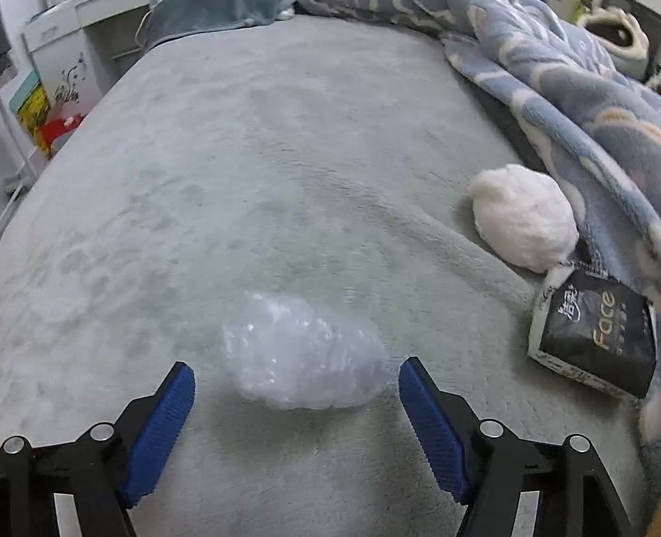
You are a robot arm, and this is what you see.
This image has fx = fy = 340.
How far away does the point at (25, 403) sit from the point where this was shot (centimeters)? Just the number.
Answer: 10.3
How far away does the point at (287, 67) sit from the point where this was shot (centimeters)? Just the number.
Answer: 37.1
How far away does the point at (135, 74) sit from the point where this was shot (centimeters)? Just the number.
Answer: 41.4
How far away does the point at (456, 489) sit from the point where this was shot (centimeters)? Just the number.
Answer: 6.1
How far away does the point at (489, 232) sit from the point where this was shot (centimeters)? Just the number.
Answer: 17.4
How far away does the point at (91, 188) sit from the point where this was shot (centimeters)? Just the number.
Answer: 21.0
